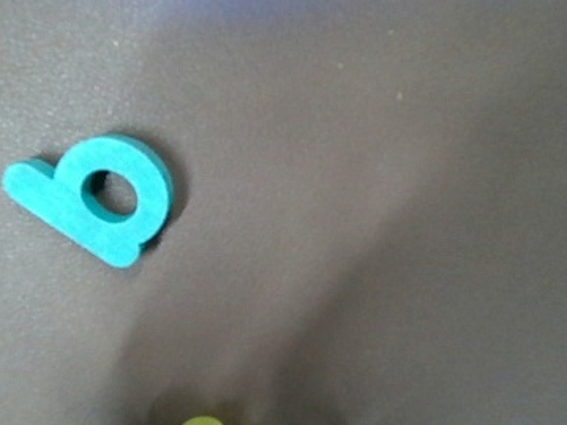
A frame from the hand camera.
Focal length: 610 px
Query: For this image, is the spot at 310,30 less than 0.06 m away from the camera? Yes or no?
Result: No.
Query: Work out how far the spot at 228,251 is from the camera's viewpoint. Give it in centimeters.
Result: That's 13.7 cm.
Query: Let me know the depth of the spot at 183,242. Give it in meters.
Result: It's roughly 0.137 m from the lens.
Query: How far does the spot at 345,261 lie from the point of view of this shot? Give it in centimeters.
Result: 13.7 cm or so.
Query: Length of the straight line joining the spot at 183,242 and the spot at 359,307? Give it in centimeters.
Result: Straight line: 4.2 cm.
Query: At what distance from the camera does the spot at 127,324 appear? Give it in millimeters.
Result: It's roughly 141 mm from the lens.
